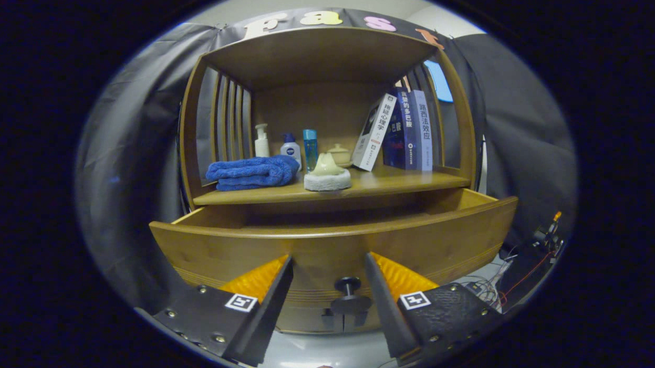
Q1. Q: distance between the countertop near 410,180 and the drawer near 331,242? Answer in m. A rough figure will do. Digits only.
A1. 0.22

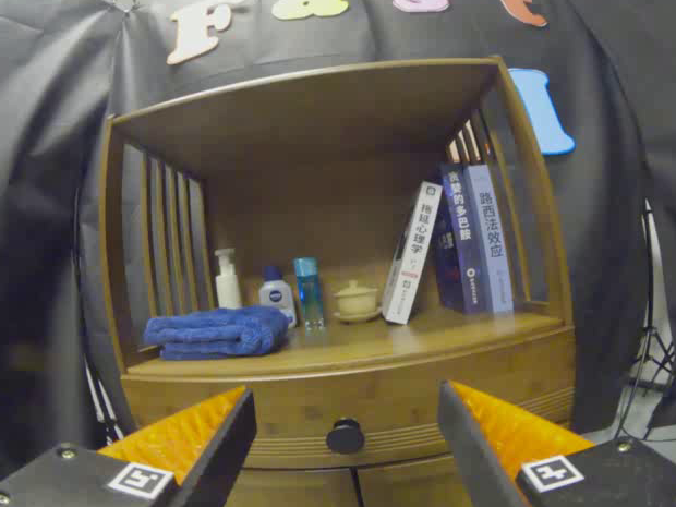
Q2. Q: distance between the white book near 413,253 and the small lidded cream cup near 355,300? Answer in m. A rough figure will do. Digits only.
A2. 0.14

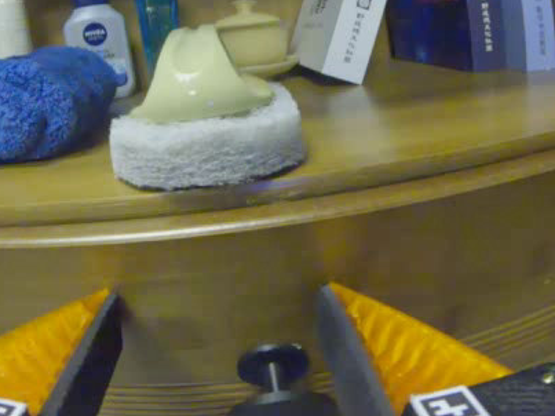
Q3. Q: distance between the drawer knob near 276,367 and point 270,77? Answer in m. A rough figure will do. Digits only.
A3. 0.31

